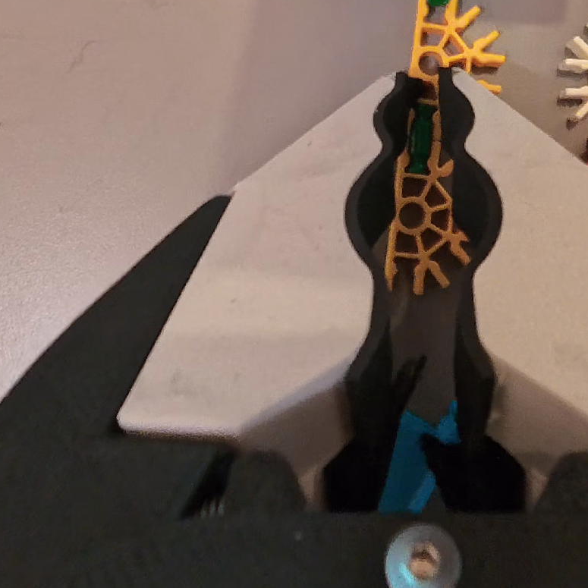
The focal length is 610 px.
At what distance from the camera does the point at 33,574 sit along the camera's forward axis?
66 millimetres

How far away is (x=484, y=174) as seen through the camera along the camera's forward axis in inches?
3.66

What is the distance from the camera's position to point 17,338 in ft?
0.541

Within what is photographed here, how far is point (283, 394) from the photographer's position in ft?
0.238

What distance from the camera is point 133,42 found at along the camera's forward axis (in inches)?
5.93

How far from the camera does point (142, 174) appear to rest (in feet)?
0.512

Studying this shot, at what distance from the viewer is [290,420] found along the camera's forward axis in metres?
0.072
